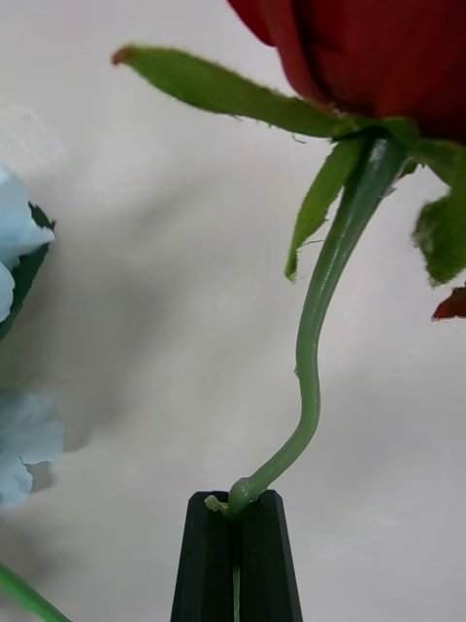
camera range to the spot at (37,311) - 164mm
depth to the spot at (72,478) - 189mm
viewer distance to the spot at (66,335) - 167mm
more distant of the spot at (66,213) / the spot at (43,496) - The spot at (43,496)
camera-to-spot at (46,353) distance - 169mm
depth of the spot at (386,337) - 171mm
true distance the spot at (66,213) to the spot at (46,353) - 63mm
